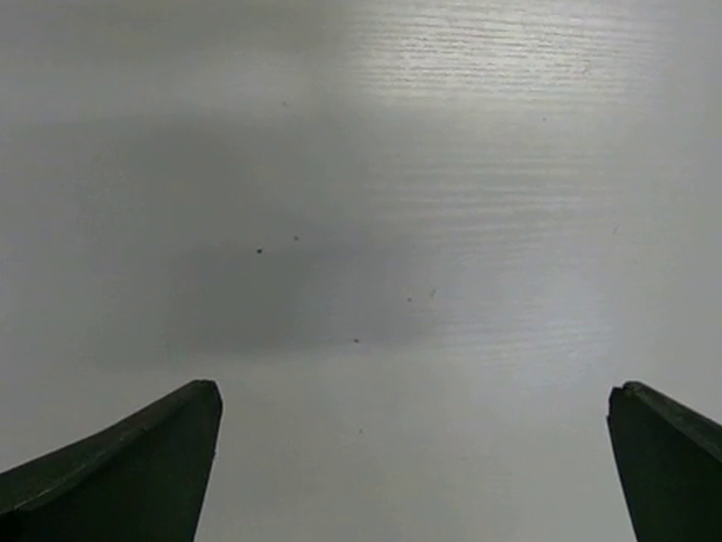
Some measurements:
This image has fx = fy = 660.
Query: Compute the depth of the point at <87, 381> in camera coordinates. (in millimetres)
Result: That's 303 mm.
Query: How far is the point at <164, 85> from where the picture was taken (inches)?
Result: It's 10.4 in away.
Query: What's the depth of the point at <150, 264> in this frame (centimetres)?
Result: Depth: 28.7 cm.
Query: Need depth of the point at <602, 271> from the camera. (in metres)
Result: Around 0.297 m.
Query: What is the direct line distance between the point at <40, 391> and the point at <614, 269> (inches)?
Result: 10.5 in or so.
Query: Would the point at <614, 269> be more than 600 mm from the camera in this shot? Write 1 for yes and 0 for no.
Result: 0
